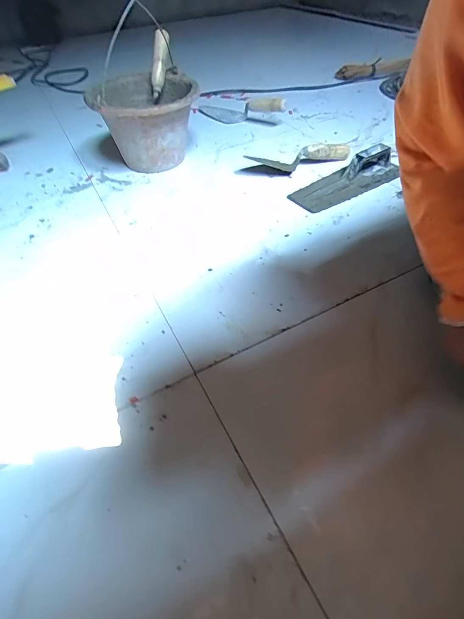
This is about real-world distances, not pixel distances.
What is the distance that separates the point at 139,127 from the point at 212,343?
55.8cm

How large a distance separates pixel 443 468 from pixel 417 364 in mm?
130

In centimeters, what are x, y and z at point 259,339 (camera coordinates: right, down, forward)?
(4.1, 4.5, 50.2)

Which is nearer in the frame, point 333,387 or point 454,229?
point 454,229

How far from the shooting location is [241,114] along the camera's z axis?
3.565 feet

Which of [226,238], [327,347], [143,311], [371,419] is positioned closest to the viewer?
[371,419]

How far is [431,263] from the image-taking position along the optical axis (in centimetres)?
38.0

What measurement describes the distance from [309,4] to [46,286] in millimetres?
2541

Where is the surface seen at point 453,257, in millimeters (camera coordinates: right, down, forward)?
(232, -54, 354)

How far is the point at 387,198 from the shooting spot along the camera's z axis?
29.41 inches

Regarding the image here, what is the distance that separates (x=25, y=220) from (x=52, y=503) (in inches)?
23.98

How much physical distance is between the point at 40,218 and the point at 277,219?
1.712 ft

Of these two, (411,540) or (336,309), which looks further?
(336,309)

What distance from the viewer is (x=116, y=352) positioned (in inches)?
19.68

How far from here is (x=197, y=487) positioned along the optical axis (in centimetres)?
37.2

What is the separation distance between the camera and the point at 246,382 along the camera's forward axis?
46.4 centimetres

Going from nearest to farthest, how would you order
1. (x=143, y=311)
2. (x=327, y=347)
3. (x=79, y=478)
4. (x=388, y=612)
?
(x=388, y=612), (x=79, y=478), (x=327, y=347), (x=143, y=311)

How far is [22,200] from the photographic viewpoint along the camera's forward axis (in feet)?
2.69

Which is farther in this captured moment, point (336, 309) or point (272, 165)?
point (272, 165)

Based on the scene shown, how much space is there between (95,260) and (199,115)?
747 mm

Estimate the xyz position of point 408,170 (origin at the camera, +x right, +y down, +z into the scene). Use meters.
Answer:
(0.172, -0.135, 0.329)

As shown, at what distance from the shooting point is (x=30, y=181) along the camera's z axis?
34.11 inches

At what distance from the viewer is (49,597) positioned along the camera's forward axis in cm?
31.1
